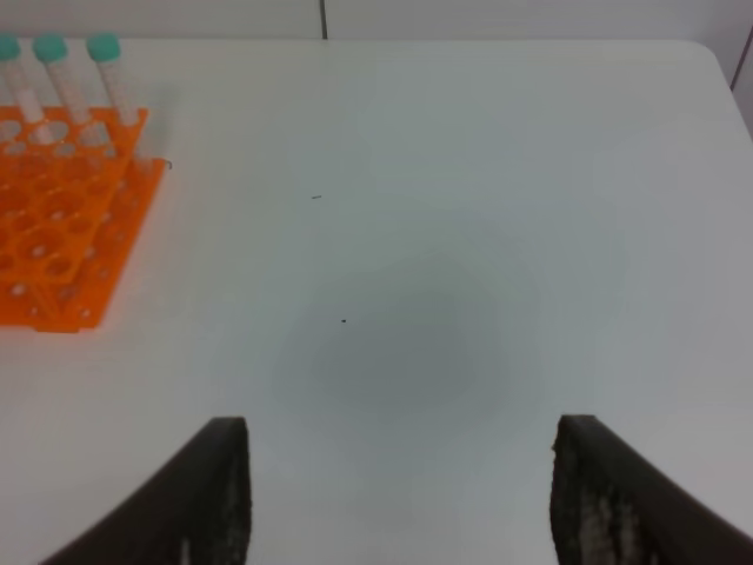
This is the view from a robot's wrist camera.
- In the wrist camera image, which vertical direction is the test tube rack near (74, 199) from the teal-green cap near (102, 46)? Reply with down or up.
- Down
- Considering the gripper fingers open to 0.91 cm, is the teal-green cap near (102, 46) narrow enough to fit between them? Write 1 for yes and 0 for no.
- 0
